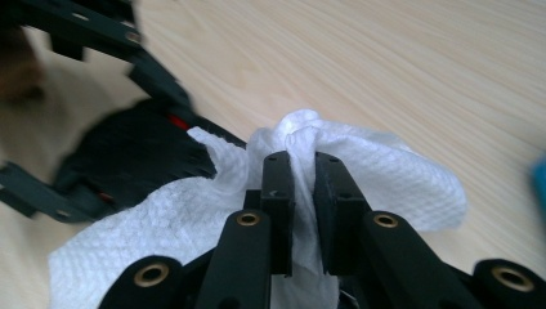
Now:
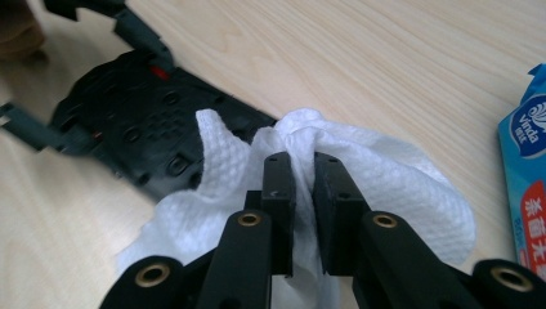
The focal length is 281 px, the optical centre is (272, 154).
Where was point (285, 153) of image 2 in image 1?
moved
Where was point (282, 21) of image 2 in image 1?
[298, 57]
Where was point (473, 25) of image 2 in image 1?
[485, 66]
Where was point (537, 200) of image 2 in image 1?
out of view
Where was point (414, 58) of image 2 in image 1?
[434, 99]
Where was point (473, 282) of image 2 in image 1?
on the gripper
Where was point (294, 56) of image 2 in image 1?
[313, 94]
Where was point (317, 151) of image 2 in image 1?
moved
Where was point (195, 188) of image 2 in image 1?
hidden
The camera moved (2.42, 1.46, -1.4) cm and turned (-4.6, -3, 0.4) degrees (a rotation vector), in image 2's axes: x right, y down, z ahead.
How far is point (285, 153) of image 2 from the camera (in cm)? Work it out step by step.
Same point in image 1: it moved, so can't triangulate
Depth by eye ≈ 10.0 cm
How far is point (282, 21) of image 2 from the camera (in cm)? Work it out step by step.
Same point in image 1: (298, 57)
Lens distortion: small
Corrected for the turn = (298, 57) rotated by (4.6, 3, -0.4) degrees = (313, 30)
Shift in x = 313 - 282 = 31 px
Pixels from centre = 313 - 272 = 41 px
Depth = (focal length * move right - pixels from centre * move ahead) / shift = (281 * 2.42 - 41 * (-1.4)) / 31 = (680.02 - (-57.4)) / 31 = 737.42 / 31 = 23.8 cm
